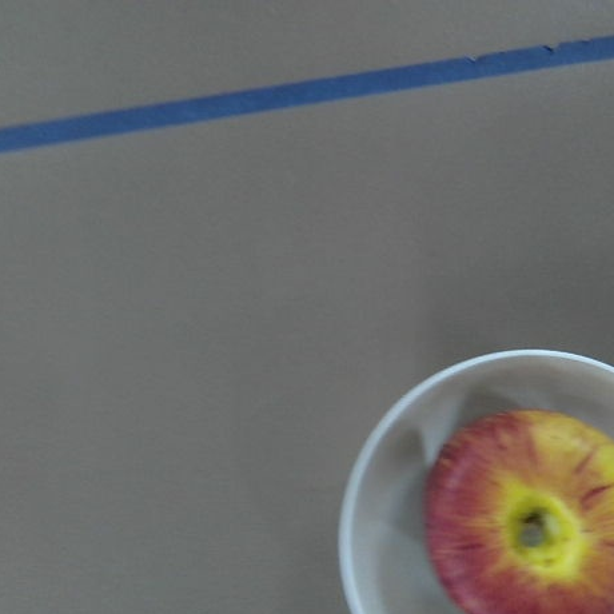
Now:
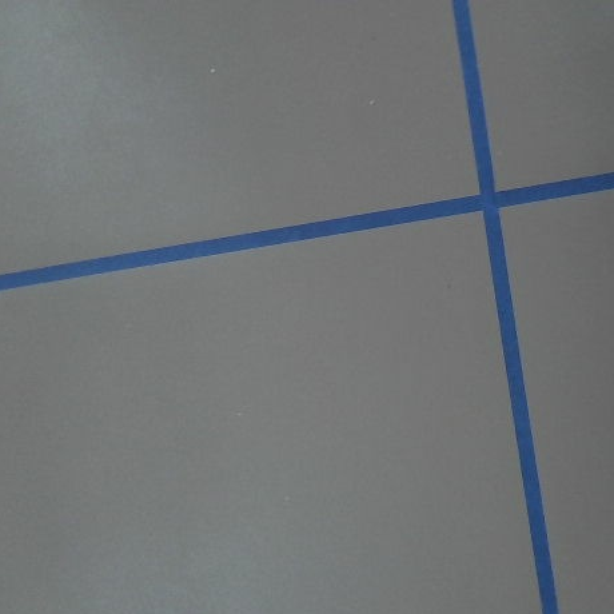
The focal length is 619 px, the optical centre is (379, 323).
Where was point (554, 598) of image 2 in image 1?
out of view
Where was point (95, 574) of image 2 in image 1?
out of view
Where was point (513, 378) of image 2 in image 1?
out of view
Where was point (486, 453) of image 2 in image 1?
out of view
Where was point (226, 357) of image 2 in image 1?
out of view
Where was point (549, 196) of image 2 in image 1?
out of view
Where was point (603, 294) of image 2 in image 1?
[68, 304]
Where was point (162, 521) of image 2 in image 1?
out of view
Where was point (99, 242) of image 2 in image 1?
out of view
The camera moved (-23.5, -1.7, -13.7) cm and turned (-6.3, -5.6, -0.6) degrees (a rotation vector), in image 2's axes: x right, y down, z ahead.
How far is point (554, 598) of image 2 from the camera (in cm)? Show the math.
Same point in image 1: out of view, so can't triangulate
Estimated depth ≈ 39.0 cm
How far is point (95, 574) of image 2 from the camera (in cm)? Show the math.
Same point in image 1: out of view, so can't triangulate
Estimated depth ≈ 41.3 cm
